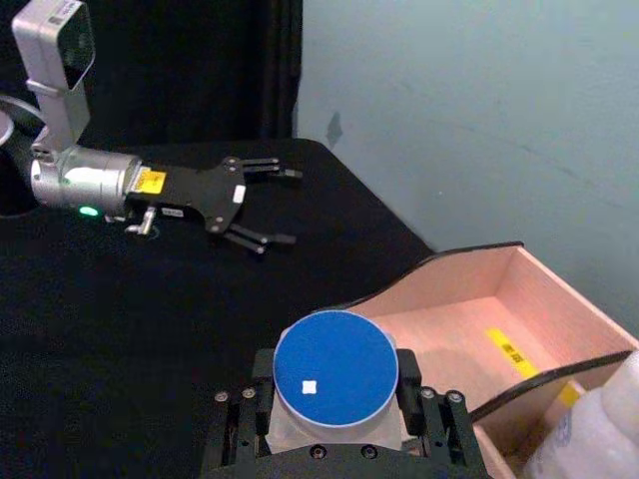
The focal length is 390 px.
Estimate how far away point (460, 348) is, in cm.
29.3
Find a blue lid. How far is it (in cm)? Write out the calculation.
Position in the image: (335, 371)
Edges: (274, 368), (397, 368)
Apparent span = 397 - 274 = 123 px
Actual span: about 4.5 cm
Depth = focal length * actual span / apparent span = 390 * 4.5 / 123 = 14.3 cm
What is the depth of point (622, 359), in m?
0.23
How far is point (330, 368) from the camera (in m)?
0.14
